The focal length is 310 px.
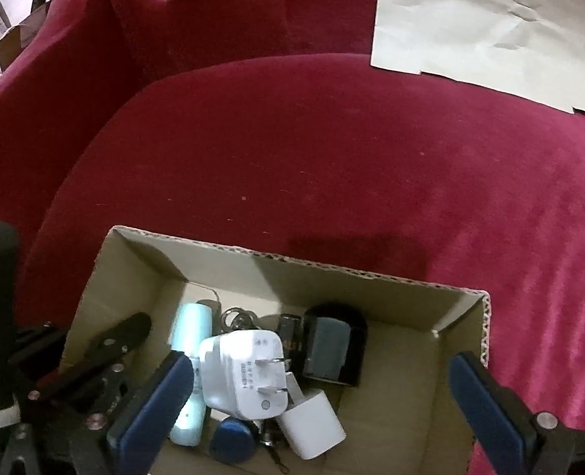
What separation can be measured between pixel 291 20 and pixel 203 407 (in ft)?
1.373

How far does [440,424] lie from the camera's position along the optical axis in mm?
127

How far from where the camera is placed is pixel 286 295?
0.582ft

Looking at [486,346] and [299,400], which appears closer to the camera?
[486,346]

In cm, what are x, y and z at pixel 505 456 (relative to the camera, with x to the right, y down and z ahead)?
(5.6, 5.8, 5.2)

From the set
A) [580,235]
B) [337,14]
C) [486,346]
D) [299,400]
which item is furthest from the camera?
[337,14]

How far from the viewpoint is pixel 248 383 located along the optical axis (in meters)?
0.130

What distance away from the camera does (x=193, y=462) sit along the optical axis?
0.138 m

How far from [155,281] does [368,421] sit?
0.175 m

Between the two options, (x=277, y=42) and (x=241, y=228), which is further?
(x=277, y=42)

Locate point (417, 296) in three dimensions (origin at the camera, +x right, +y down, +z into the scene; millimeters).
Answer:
(56, 26, 130)

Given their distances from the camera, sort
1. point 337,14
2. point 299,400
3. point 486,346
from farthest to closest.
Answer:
1. point 337,14
2. point 299,400
3. point 486,346

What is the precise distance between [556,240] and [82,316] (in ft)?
1.082

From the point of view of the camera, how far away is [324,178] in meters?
0.241

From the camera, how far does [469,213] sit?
20.0 centimetres

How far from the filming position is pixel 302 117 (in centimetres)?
28.2

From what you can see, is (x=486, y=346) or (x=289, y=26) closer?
(x=486, y=346)

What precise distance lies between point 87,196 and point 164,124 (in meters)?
0.124

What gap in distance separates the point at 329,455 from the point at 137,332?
0.145 metres

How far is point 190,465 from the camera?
131 mm

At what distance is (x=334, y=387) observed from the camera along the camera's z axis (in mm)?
164

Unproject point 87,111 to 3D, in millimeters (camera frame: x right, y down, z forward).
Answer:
(-308, -191, 361)

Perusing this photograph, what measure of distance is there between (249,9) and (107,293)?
0.374 m
